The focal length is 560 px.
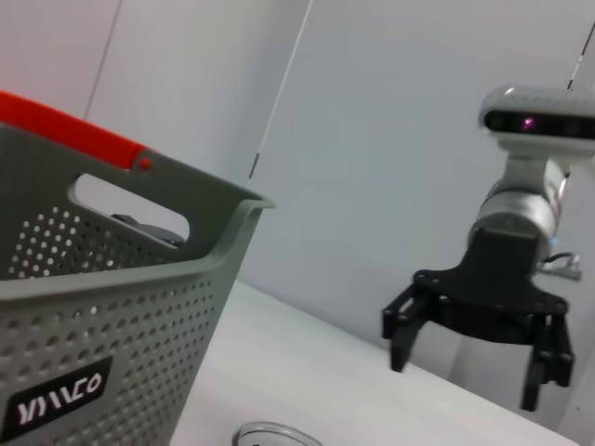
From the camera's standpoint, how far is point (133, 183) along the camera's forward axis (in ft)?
1.410

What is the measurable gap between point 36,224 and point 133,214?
21.0 centimetres

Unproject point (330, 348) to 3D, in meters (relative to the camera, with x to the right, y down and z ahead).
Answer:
(0.050, 0.158, 0.732)

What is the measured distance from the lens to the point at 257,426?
477mm

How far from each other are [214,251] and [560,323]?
0.745 ft

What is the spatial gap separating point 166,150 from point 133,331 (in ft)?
1.416

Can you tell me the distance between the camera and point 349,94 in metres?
0.830

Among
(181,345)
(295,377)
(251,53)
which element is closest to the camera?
(181,345)

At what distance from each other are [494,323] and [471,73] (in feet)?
1.613

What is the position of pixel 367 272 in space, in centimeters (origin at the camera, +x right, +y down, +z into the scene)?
(11.2, 6.8, 83.3)

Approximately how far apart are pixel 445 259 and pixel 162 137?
1.380 feet

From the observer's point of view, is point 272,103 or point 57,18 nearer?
point 57,18

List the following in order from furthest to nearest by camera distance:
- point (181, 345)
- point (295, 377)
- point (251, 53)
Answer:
point (251, 53) → point (295, 377) → point (181, 345)

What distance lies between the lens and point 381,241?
824 millimetres

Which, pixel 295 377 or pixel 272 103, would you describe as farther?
pixel 272 103

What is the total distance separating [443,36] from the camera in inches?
30.92

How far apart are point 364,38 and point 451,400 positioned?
0.508 meters

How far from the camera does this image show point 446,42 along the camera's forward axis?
0.784 metres

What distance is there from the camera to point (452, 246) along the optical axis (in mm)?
795

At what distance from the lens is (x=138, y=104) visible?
0.594m

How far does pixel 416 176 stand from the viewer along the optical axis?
80.6cm

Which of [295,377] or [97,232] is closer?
[97,232]

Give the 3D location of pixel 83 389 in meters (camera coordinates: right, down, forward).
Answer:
(-0.089, 0.070, 0.245)
